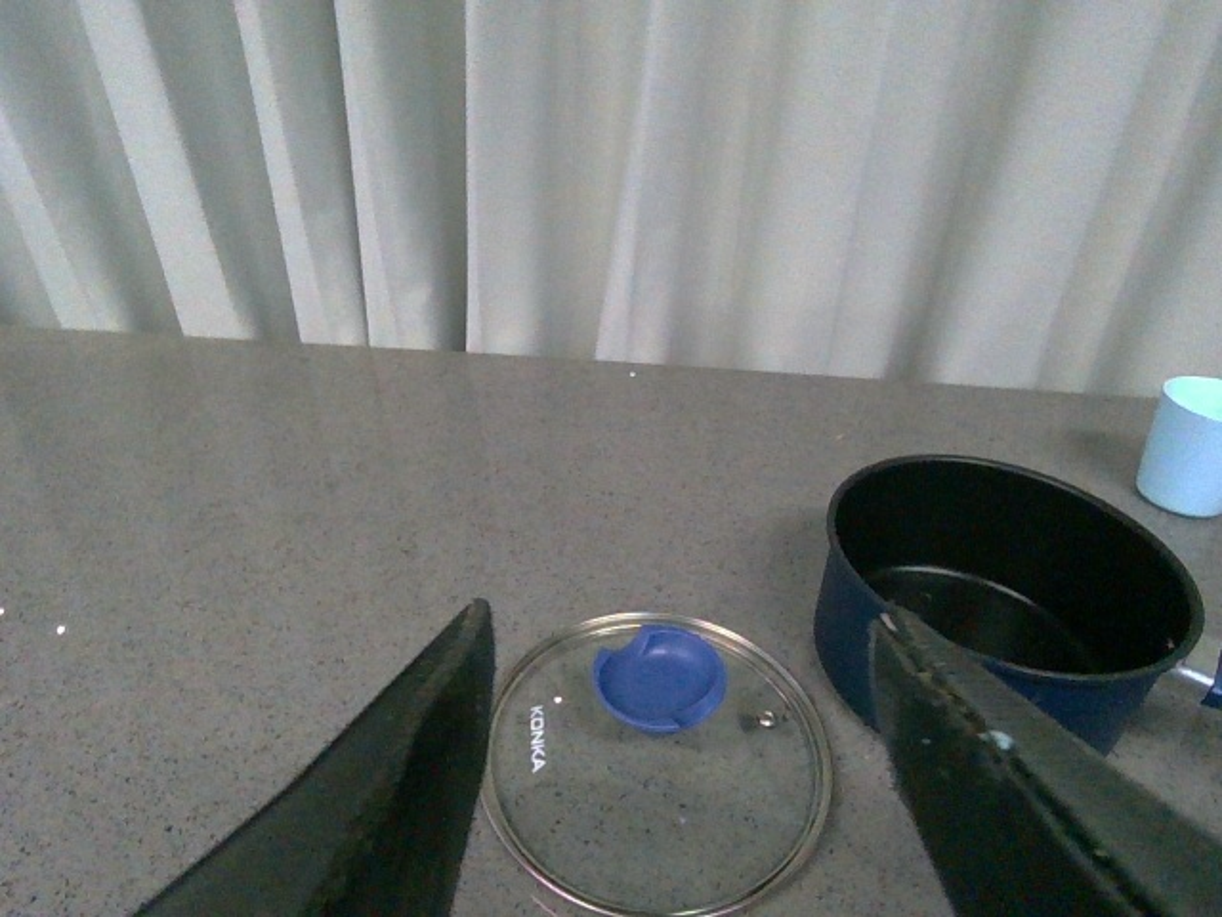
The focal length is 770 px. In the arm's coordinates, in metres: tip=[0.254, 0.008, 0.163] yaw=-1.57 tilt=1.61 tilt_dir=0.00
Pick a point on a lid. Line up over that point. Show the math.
Lid: at (659, 755)
Where the gripper would land: below the picture
Gap right in the picture ≈ 0.023 m
Gap up in the picture ≈ 0.176 m
Picture right, in the arm's axes = (cos(yaw), sin(yaw)) = (cos(-1.57), sin(-1.57)) = (0.001, -1.000)
Picture up, in the arm's axes = (-sin(yaw), cos(yaw)) = (1.000, 0.001)
Move = gap right × picture right + gap up × picture up = 0.023 × (0.001, -1.000) + 0.176 × (1.000, 0.001) = (0.176, -0.023) m
Target = tip + move = (0.254, 0.008) + (0.176, -0.023) = (0.430, -0.015) m
Length of the move = √(0.176² + (-0.023)²) = 0.177 m
Lined up before the move (within 0.02 m)? 0.177 ≥ 0.02, so no
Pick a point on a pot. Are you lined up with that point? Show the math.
Pot: at (1012, 583)
Where the gripper would land: below the picture
Gap right in the picture ≈ 0.241 m
Gap up in the picture ≈ 0.288 m
Picture right, in the arm's axes = (cos(yaw), sin(yaw)) = (cos(-1.57), sin(-1.57)) = (0.001, -1.000)
Picture up, in the arm's axes = (-sin(yaw), cos(yaw)) = (1.000, 0.001)
Move = gap right × picture right + gap up × picture up = 0.241 × (0.001, -1.000) + 0.288 × (1.000, 0.001) = (0.288, -0.241) m
Target = tip + move = (0.254, 0.008) + (0.288, -0.241) = (0.542, -0.233) m
Length of the move = √(0.288² + (-0.241)²) = 0.376 m
Lined up (within 0.02 m)? 0.376 ≥ 0.02, so no
